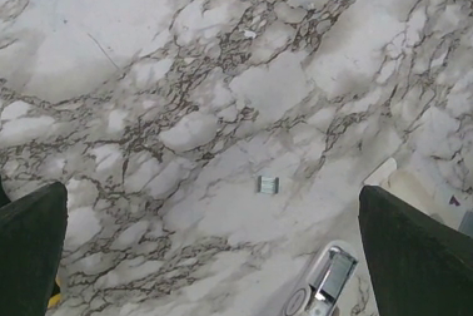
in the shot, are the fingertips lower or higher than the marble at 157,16 Lower.
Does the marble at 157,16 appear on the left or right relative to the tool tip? Left.
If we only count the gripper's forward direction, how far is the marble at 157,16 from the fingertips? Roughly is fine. About 8 in.
